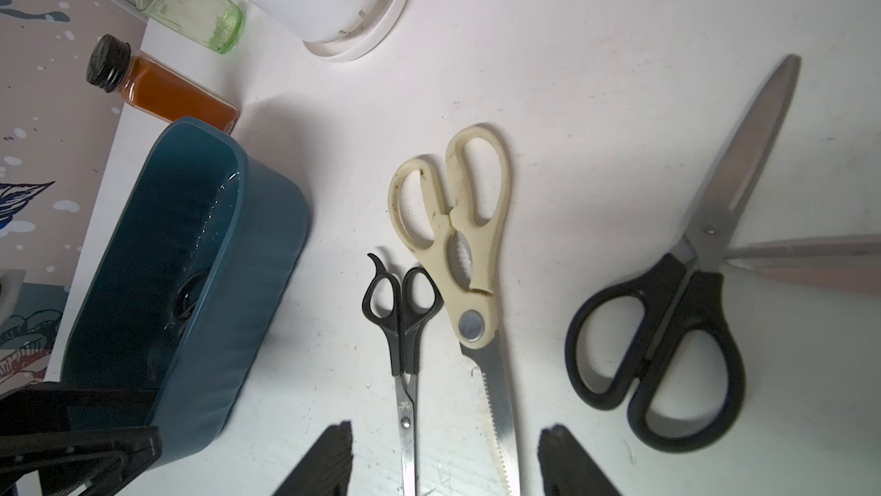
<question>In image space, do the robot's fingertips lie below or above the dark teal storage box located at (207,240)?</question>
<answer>The robot's fingertips appear below the dark teal storage box located at (207,240) in the photo.</answer>
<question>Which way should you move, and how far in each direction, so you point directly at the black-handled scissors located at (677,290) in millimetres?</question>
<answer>That's 104 millimetres right and 2 millimetres up.</answer>
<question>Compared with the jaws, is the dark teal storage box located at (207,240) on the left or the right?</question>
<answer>Easy: left.</answer>
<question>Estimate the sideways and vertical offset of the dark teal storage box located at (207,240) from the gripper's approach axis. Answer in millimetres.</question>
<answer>The gripper should go 214 millimetres left and 52 millimetres down.</answer>
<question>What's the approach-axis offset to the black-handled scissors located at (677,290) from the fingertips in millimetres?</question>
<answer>Still 68 millimetres.</answer>
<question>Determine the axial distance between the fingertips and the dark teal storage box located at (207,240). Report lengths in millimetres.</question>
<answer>About 222 millimetres, forward only.</answer>
